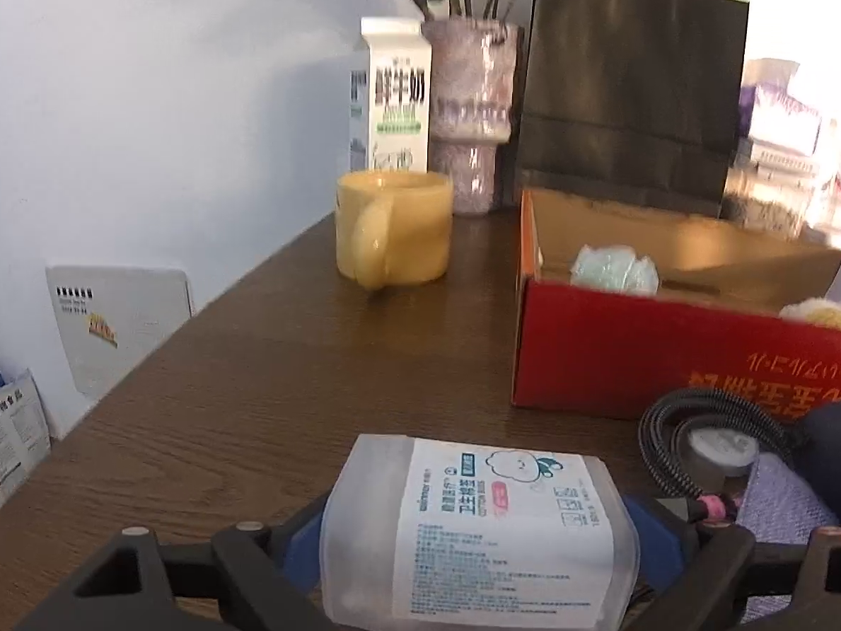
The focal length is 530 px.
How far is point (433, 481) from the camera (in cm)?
12.7
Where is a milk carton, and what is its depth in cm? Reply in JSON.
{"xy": [391, 60], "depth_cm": 48.0}
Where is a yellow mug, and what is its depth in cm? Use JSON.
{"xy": [391, 216], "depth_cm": 35.4}
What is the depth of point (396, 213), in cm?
36.8
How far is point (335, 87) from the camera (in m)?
0.648
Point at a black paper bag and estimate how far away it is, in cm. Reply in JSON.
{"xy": [635, 66], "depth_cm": 51.5}
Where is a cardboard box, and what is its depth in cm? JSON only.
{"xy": [592, 351], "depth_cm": 24.8}
